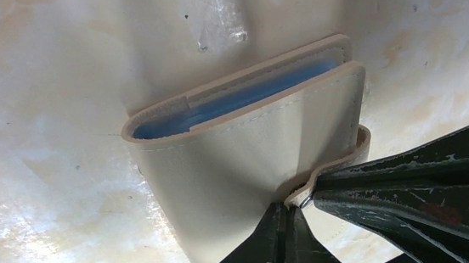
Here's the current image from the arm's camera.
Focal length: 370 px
The estimated width of the card holder at x=231, y=142 is 76 mm.
Looking through the camera, the card holder at x=231, y=142 is about 110 mm away.
